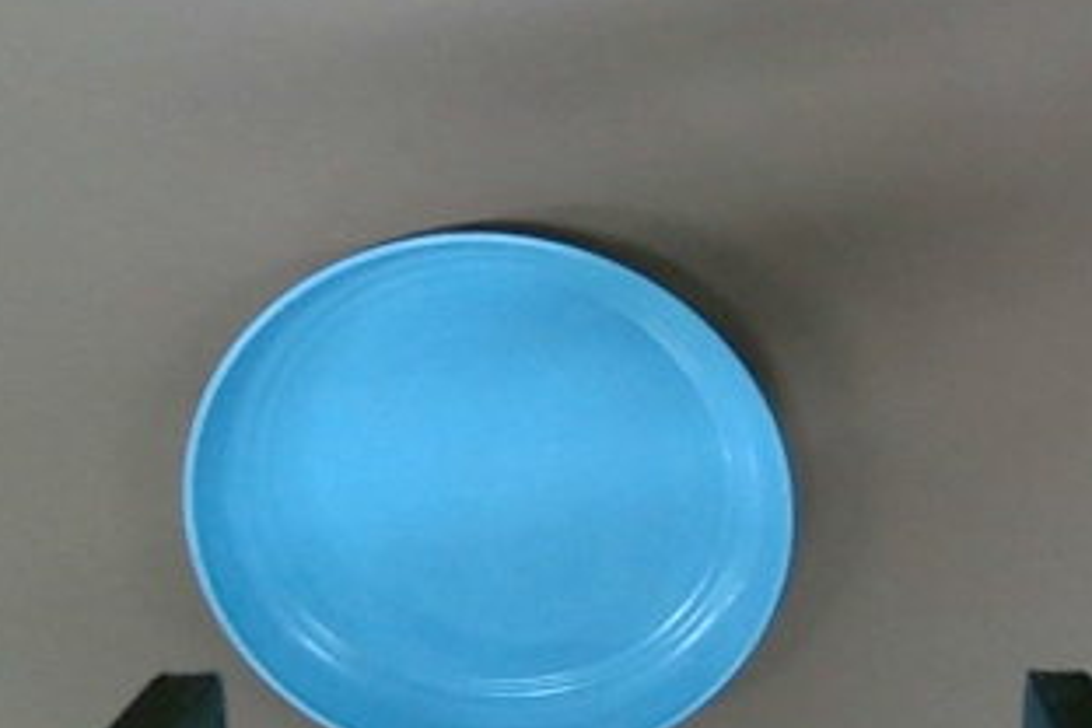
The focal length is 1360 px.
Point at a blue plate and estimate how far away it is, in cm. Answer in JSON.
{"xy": [488, 505], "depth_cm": 46.1}
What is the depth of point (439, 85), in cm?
42.7
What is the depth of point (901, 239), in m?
0.44
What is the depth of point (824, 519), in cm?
47.1
